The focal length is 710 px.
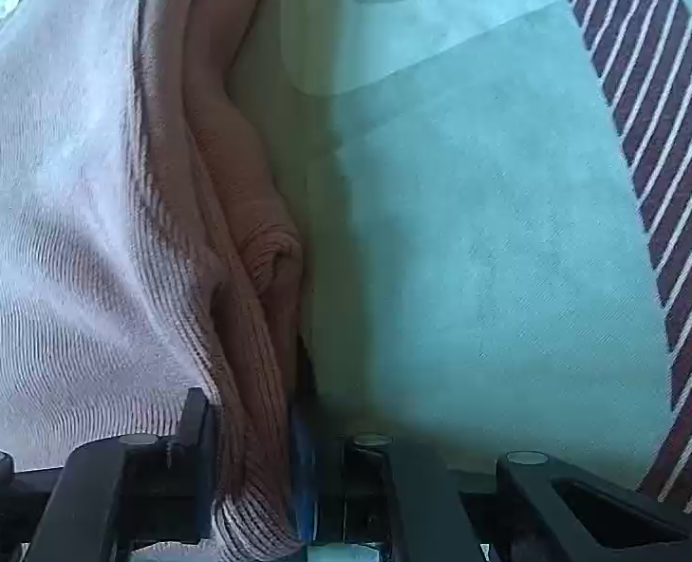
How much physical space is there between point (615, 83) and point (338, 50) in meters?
0.088

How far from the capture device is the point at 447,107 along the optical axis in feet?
0.557

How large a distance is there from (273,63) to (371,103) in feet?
0.150

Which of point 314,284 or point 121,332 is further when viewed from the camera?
point 314,284

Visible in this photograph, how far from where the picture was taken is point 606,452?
122 mm

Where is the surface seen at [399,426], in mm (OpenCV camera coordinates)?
(12, 31, 148)

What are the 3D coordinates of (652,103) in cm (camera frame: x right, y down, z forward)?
(6.5, -3.6, 13.6)

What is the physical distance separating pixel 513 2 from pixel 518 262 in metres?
0.070

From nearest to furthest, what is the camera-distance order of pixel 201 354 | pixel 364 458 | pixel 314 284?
pixel 364 458, pixel 201 354, pixel 314 284

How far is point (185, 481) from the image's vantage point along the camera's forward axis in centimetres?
9.5

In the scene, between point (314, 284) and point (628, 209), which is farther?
point (314, 284)

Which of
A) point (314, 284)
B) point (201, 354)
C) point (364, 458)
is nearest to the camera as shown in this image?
point (364, 458)

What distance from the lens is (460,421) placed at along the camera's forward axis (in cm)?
14.1

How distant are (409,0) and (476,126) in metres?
0.051

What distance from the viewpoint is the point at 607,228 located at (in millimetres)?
136

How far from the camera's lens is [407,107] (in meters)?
0.177

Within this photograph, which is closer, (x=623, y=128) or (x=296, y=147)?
(x=623, y=128)

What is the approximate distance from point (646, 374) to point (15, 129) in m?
0.174

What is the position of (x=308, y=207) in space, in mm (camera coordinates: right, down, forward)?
(-10, -19, 185)

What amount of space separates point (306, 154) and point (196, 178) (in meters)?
0.056

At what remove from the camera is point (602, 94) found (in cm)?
14.5

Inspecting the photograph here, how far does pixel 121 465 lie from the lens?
0.280 ft

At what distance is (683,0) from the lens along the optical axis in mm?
136
